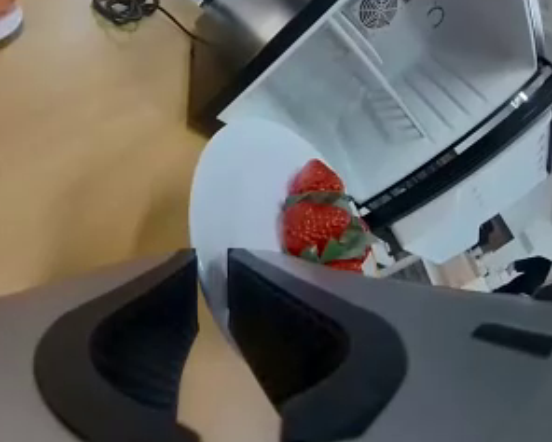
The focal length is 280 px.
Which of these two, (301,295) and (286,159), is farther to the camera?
(286,159)

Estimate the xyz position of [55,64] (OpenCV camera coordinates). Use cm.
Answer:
(-22.8, -14.8, 20.1)

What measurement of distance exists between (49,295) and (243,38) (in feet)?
1.089

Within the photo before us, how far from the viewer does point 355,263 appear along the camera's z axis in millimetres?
165

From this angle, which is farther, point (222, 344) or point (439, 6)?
point (439, 6)

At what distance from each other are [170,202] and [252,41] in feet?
0.658

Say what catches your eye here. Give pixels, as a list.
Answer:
- plate [239,176]

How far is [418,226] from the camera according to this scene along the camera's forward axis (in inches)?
21.68

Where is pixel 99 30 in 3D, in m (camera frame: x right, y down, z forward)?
(-0.236, -0.245, 0.268)

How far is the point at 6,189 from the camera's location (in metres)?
0.147

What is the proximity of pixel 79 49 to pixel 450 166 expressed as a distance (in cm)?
60.8

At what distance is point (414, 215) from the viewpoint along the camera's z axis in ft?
1.823

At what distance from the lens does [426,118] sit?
0.506 meters

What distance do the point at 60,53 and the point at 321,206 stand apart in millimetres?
308

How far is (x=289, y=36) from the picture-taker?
9.64 inches

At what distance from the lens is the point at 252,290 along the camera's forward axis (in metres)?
0.102

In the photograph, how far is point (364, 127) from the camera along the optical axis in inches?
23.42

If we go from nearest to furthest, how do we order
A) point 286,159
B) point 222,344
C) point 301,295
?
point 301,295
point 286,159
point 222,344
